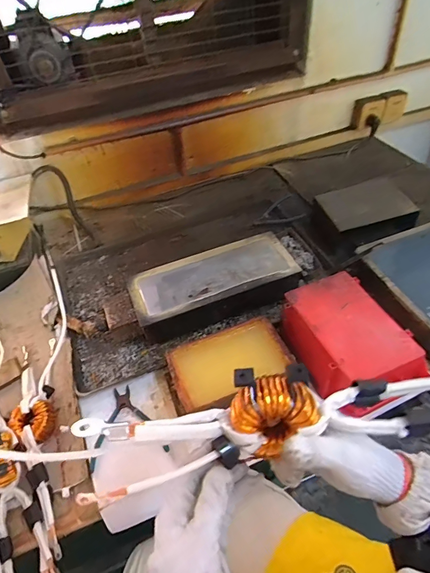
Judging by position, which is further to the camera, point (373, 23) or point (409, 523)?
point (373, 23)

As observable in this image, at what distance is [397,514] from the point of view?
13.52 inches

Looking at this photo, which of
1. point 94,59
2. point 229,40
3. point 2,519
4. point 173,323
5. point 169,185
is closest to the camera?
point 2,519

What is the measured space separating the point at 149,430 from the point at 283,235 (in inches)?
24.48

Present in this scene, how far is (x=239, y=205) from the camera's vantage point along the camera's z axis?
1.049m

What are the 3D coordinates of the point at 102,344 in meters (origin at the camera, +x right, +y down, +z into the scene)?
(-0.235, 0.120, 0.771)

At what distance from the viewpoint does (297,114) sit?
1212mm

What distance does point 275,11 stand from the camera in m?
0.960

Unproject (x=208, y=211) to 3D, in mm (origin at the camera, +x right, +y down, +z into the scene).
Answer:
(-20, -217, 1068)

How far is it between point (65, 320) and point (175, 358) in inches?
10.97

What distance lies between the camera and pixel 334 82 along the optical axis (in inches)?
45.42

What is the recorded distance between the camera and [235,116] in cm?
112.9

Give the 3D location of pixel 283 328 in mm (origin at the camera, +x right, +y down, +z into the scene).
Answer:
(133, 82, 714)

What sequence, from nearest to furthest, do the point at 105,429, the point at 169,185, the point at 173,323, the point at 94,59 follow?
the point at 105,429 < the point at 173,323 < the point at 94,59 < the point at 169,185

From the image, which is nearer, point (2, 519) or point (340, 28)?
point (2, 519)

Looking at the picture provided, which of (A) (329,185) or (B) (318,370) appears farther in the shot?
(A) (329,185)

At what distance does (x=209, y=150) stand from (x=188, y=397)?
825 millimetres

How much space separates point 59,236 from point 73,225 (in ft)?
0.167

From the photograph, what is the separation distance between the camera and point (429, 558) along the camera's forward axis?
32.6 cm

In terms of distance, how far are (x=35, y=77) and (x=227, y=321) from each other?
29.79 inches

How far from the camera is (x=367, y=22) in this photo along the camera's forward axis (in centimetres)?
104.8

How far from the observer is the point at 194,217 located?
42.35 inches

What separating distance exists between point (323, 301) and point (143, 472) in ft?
1.370
